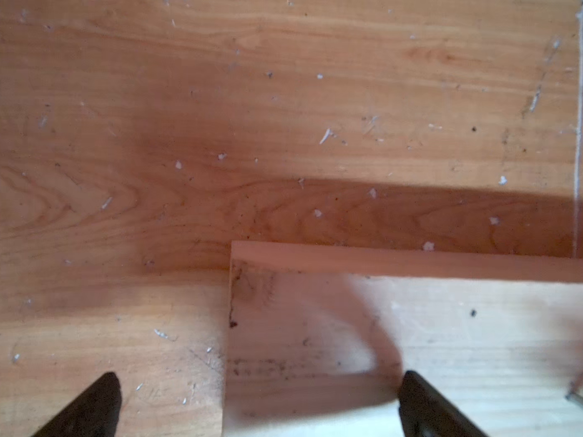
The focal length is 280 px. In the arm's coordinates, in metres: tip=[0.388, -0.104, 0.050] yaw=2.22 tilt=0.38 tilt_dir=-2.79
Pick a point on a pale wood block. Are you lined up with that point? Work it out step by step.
Pale wood block: at (482, 332)
Going straight down, the gripper lands at: (260, 386)
Error right in the picture ≈ 0.075 m
Error up in the picture ≈ 0.017 m
Picture right, in the arm's axes = (cos(yaw), sin(yaw)) = (cos(2.22), sin(2.22)) = (-0.605, 0.797)
Picture up, in the arm's axes = (-sin(yaw), cos(yaw)) = (-0.797, -0.605)
Move = error right × picture right + error up × picture up = 0.075 × (-0.605, 0.797) + 0.017 × (-0.797, -0.605) = (-0.059, 0.049) m
Target = tip + move = (0.388, -0.104) + (-0.059, 0.049) = (0.329, -0.055) m
Distance to move = √((-0.059)² + 0.049²) = 0.077 m
Lined up (within 0.02 m)? 0.077 ≥ 0.02, so no
